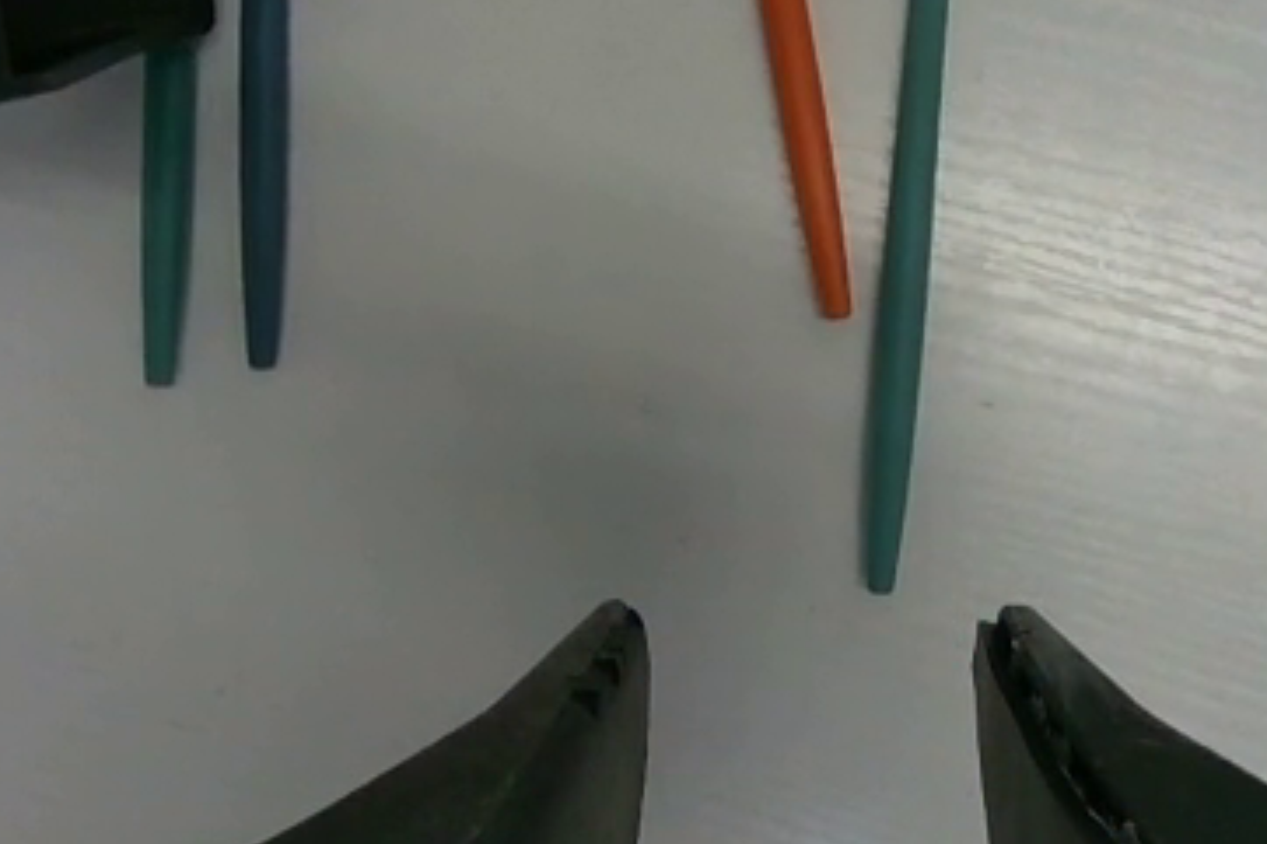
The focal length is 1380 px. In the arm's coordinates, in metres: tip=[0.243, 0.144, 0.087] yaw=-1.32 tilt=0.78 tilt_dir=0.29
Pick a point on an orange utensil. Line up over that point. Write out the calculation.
Orange utensil: at (799, 78)
Spot straight below the gripper: (824, 521)
Error right in the image ≈ -0.003 m
Error up in the image ≈ 0.079 m
Image right, in the arm's axes = (cos(yaw), sin(yaw)) = (cos(-1.32), sin(-1.32)) = (0.248, -0.969)
Image up, in the arm's axes = (-sin(yaw), cos(yaw)) = (0.969, 0.248)
Move = error right × image right + error up × image up = -0.003 × (0.248, -0.969) + 0.079 × (0.969, 0.248) = (0.076, 0.022) m
Goal = tip + move = (0.243, 0.144) + (0.076, 0.022) = (0.319, 0.166) m
Length of the move = √(0.076² + 0.022²) = 0.079 m
Lined up before the move (within 0.02 m)? 0.079 ≥ 0.02, so no
